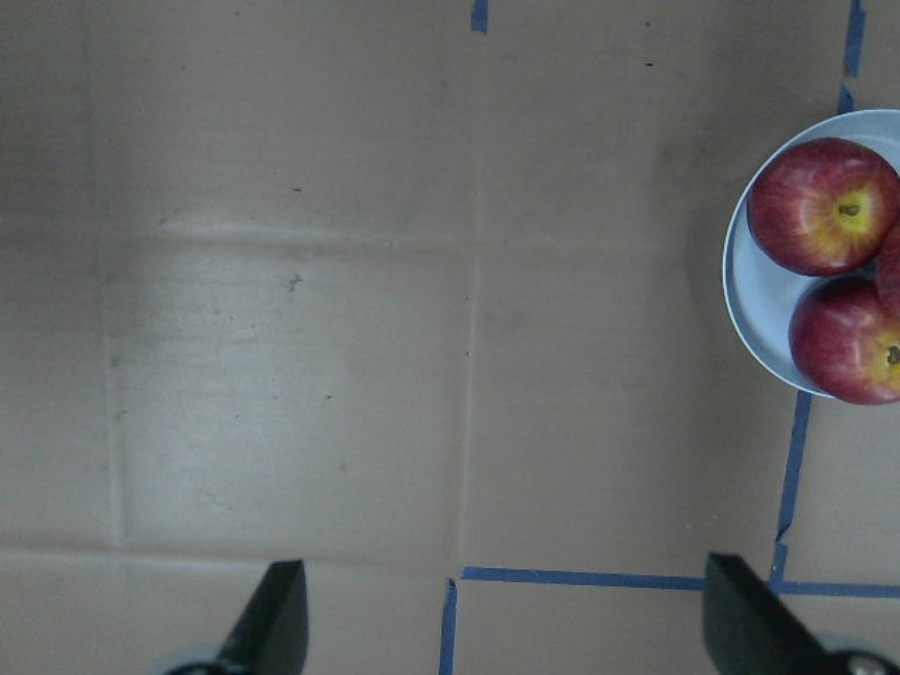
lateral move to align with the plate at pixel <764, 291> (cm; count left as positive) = -19
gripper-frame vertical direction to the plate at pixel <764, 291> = up
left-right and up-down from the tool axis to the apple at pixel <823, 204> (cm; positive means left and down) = (-19, -11)
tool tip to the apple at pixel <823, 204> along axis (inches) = 8
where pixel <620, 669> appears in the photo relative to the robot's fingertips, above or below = below
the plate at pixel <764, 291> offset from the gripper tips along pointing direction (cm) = 27
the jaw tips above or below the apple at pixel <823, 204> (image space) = below
